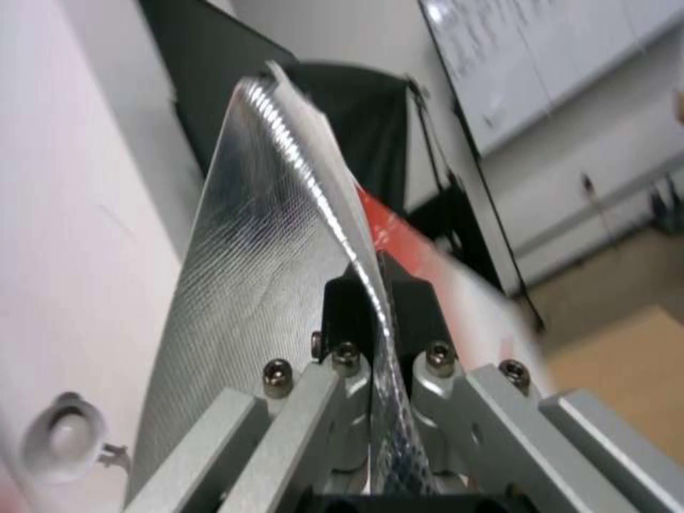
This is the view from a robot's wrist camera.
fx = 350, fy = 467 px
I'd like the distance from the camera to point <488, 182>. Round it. About 100 in from the camera.
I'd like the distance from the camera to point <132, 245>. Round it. About 35 in from the camera.
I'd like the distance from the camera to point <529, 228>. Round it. About 100 in from the camera.
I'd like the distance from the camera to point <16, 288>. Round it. About 40 in from the camera.
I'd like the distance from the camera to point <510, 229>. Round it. About 101 in from the camera.
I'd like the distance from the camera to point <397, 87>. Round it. About 50 in from the camera.
